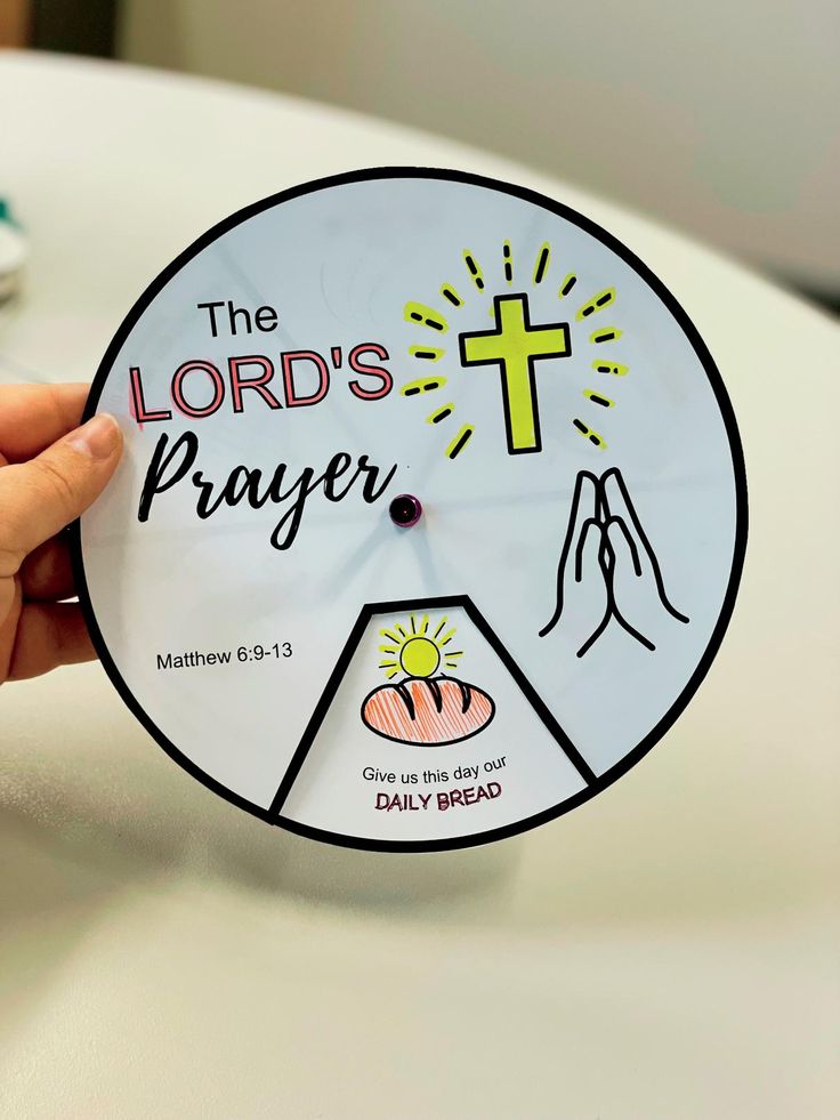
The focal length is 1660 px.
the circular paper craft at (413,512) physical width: 190 mm
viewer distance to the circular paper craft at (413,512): 465 mm
